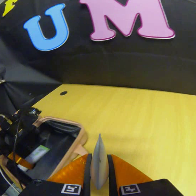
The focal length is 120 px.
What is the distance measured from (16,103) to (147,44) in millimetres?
1002

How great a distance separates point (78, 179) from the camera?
0.234 feet

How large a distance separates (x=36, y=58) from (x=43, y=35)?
23.0 centimetres

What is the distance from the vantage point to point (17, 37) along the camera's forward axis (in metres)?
0.530

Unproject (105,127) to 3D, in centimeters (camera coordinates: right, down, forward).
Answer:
(2.7, 12.4, 40.5)

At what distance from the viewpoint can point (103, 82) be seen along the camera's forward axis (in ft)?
2.207

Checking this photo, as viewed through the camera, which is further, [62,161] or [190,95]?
[190,95]

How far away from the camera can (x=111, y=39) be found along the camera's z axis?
440 mm

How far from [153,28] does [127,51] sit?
177 millimetres

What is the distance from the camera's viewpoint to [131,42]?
41.7 cm

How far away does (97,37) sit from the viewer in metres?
0.450

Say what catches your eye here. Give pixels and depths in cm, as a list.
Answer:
- table (153, 127): 35.2 cm

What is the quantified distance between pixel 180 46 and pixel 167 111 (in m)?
0.325

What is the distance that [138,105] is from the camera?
0.480m

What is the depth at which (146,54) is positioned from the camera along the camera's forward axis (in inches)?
16.88

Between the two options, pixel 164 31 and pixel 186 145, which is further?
pixel 164 31

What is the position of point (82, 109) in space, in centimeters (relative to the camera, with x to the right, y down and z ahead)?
(-7.6, 6.6, 53.9)

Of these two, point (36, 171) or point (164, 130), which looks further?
point (164, 130)
